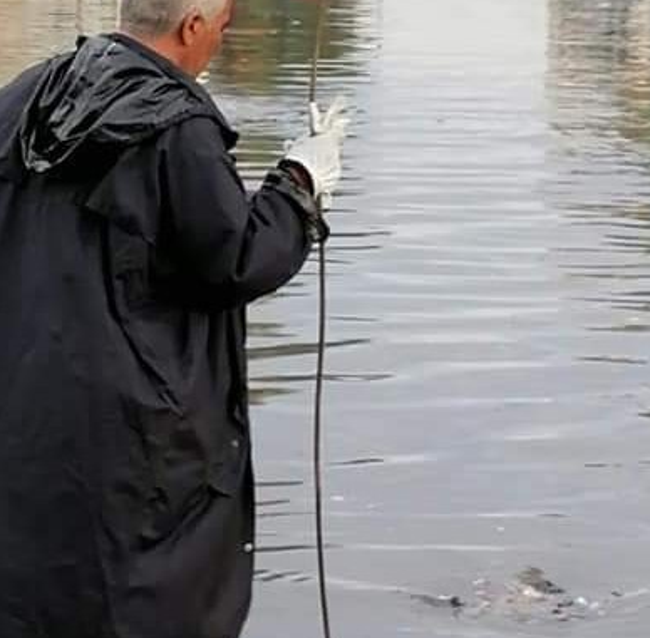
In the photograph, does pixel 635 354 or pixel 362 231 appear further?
pixel 362 231

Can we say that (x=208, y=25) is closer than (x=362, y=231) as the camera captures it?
Yes

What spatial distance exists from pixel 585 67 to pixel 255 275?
1614cm

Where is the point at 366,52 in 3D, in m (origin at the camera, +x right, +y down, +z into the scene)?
(0.32, -2.05, 21.71)

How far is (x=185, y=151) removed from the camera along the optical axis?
202 inches

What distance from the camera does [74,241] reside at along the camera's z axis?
16.9ft

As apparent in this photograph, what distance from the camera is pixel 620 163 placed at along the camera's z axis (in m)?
14.9

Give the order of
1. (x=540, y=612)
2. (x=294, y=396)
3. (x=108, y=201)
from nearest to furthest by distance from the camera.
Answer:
(x=108, y=201), (x=540, y=612), (x=294, y=396)

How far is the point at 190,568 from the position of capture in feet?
17.2

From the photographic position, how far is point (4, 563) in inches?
202

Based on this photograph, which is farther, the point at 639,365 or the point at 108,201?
the point at 639,365

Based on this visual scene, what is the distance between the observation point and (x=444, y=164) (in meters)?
14.7

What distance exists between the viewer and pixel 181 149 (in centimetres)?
514

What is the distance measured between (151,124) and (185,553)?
806 mm

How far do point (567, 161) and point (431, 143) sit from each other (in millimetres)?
964

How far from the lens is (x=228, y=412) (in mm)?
5371

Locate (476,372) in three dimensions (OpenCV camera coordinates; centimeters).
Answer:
(50, 18, 930)

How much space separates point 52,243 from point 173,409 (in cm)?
38

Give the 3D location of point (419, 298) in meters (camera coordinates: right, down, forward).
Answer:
(0.36, -0.08, 10.65)

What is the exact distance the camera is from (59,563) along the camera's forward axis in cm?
512

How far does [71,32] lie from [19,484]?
702 inches

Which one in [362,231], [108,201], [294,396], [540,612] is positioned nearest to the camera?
[108,201]

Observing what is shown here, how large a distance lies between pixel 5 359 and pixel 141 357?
249mm
